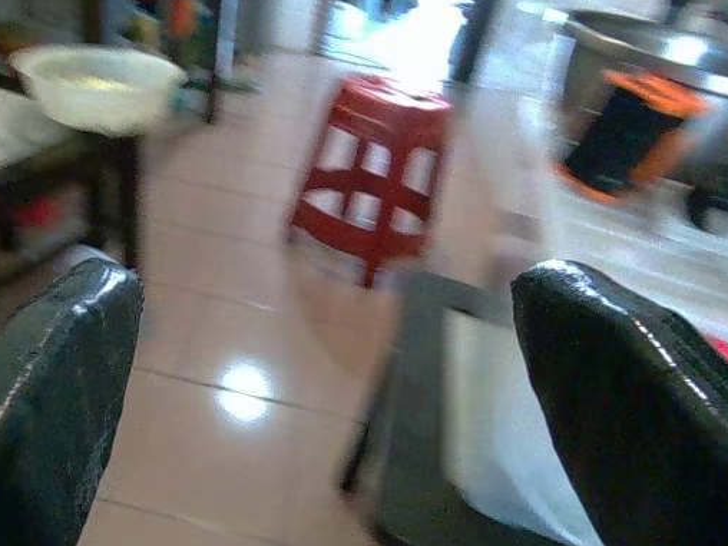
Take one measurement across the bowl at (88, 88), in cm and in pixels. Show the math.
Actual span: about 24.8 cm
Edge pixels: (22, 82), (172, 97)
Span in pixels = sqrt((172 - 22)^2 + (97 - 82)^2) = 151 px
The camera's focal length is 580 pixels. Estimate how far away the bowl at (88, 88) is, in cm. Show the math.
Depth = focal length * actual span / span in pixels = 580 * 24.8 / 151 = 95.3 cm
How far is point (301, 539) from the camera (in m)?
0.88
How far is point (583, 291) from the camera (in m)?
0.08
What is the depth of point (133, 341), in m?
0.10
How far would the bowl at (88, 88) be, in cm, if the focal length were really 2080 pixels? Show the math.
Depth = focal length * actual span / span in pixels = 2080 * 24.8 / 151 = 341.6 cm
